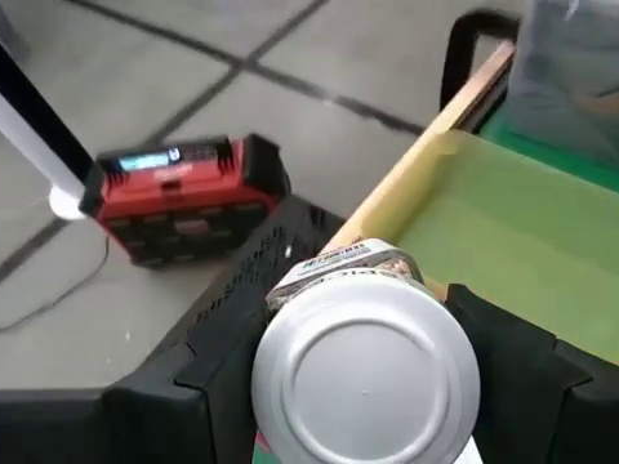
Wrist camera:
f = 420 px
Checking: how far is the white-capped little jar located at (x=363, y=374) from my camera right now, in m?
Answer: 0.084
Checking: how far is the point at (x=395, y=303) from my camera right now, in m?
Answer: 0.086
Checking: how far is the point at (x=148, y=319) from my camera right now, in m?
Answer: 1.359
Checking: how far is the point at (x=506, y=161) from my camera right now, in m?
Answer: 0.313
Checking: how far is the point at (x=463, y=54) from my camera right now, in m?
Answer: 0.490
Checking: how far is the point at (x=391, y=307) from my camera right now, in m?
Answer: 0.086
